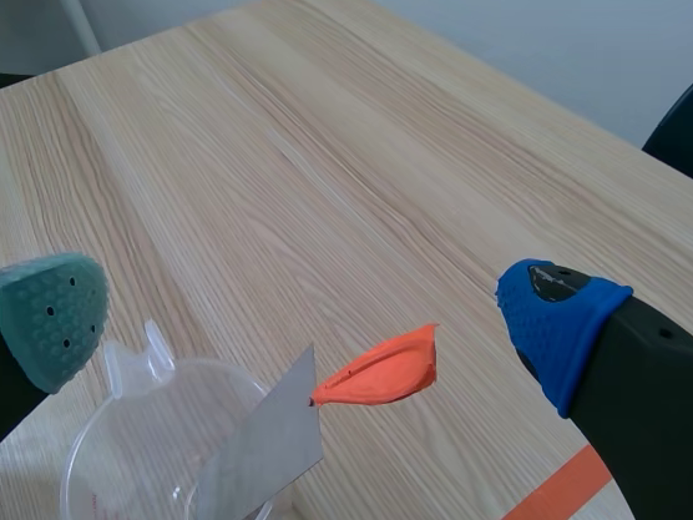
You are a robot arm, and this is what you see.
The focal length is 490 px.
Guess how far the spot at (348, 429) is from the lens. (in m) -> 0.294 meters.
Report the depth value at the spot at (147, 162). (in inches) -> 18.5 inches.
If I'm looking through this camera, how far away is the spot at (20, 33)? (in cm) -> 120.6 centimeters.
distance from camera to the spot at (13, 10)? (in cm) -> 116.3 centimeters.
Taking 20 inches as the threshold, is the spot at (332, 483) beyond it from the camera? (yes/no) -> No.
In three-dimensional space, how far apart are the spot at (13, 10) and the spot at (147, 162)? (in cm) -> 105.1 centimeters.
